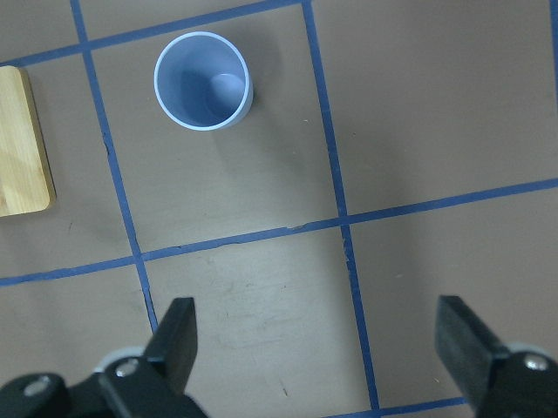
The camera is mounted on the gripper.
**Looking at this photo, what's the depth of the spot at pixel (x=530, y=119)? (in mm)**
about 450 mm

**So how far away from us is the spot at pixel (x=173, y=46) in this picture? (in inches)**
about 13.8 in

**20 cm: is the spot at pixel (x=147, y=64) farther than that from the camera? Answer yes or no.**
yes

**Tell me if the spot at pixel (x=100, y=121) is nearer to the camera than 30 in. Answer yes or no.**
yes

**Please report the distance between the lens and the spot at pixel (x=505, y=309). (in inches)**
about 18.7 in

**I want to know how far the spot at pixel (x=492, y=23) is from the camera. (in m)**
about 0.439 m

